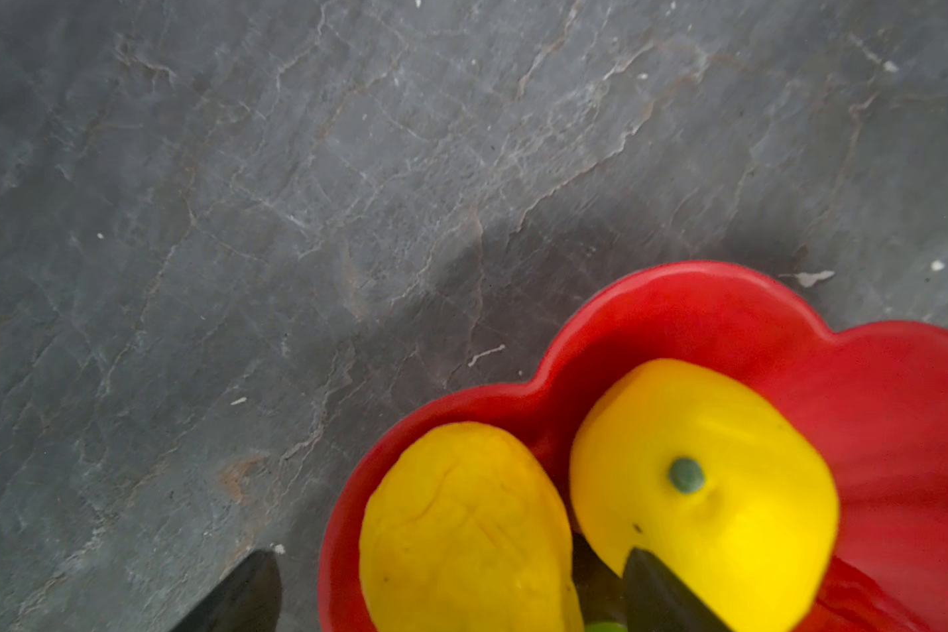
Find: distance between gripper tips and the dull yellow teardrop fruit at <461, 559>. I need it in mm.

4

